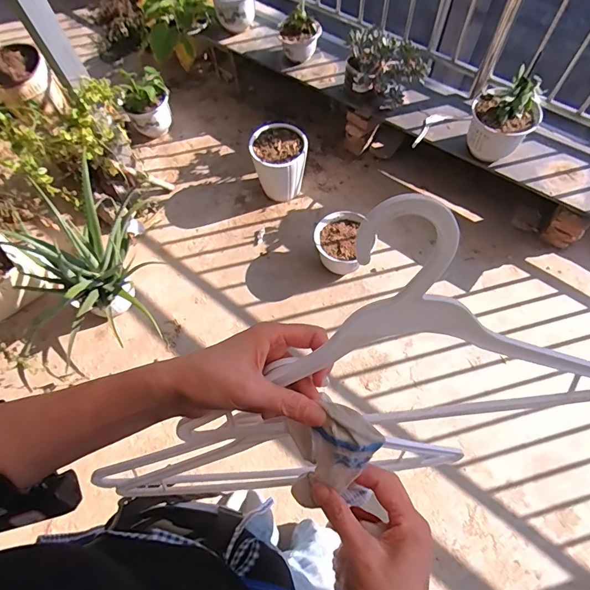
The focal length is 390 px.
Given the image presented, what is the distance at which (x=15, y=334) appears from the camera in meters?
1.649

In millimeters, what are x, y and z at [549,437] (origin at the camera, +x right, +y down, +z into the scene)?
(873, 488, 1340)

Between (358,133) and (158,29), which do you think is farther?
(158,29)

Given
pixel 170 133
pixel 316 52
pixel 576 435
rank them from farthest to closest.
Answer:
1. pixel 170 133
2. pixel 316 52
3. pixel 576 435

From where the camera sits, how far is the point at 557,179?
1.479m

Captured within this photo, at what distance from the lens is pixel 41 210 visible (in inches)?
70.28

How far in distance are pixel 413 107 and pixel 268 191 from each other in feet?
2.426

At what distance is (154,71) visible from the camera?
210.6cm

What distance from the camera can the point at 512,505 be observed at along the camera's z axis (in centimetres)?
124.5

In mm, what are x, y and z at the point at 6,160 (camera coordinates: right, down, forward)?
(-1211, -567, 1646)

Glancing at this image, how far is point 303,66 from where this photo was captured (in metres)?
1.851

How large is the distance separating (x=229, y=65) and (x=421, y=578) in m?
2.419

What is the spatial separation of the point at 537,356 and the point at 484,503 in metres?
1.194

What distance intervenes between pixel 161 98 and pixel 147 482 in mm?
1980

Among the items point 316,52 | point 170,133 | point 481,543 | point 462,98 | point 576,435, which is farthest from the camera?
point 170,133

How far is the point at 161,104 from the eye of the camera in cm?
193.5

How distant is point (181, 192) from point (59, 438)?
1754 millimetres

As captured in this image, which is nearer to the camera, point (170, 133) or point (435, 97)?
point (435, 97)

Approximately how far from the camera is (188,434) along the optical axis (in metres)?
0.350

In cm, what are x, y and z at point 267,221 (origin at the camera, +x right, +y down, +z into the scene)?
(-12.8, -34.2, 182.3)

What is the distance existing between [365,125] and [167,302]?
47.90 inches

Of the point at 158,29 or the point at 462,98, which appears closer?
the point at 462,98

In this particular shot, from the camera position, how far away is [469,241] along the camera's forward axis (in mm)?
1688
